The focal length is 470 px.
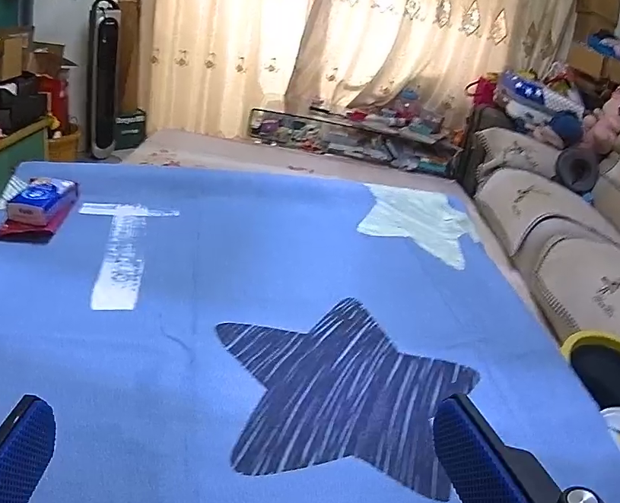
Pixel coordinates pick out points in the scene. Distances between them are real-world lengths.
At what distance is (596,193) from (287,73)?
6.556 feet

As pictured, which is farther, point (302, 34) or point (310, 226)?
point (302, 34)

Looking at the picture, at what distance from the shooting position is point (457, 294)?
0.502m

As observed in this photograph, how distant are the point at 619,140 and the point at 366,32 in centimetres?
166.0

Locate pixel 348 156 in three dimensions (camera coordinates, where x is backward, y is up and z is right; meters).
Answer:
(-2.714, 0.554, 0.235)

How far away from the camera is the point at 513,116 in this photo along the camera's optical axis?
2.324m

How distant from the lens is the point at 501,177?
210.8 cm

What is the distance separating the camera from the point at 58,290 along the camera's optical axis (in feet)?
1.220

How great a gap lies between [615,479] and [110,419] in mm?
403

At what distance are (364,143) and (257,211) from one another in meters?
2.266

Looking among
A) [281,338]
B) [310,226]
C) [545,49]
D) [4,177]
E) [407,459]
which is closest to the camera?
[407,459]

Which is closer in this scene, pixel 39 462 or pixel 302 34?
pixel 39 462

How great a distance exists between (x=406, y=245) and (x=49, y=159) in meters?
2.154

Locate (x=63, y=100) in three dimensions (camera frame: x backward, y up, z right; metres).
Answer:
(-2.163, 0.832, -1.286)

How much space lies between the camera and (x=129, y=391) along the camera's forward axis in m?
0.296

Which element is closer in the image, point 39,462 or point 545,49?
point 39,462

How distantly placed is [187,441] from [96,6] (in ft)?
8.124

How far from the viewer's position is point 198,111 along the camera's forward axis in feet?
9.667

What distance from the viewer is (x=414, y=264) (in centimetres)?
53.9

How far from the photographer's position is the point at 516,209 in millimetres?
1865

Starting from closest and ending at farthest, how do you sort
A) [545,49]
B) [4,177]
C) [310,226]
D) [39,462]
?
[39,462] → [310,226] → [4,177] → [545,49]

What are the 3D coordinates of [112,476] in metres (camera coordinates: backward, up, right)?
(-0.236, -0.133, -0.113)

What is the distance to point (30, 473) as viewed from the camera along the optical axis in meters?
0.083
